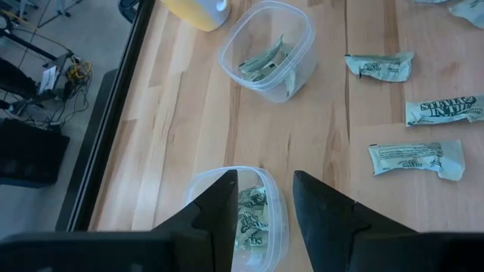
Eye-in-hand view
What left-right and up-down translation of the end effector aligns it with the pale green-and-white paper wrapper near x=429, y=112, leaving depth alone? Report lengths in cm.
12.7 cm right, 1.2 cm up
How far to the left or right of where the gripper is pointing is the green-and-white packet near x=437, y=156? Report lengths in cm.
12.7 cm right
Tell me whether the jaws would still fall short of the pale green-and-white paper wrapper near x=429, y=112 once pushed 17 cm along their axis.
Nope
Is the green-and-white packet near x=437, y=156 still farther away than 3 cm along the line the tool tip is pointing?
Yep
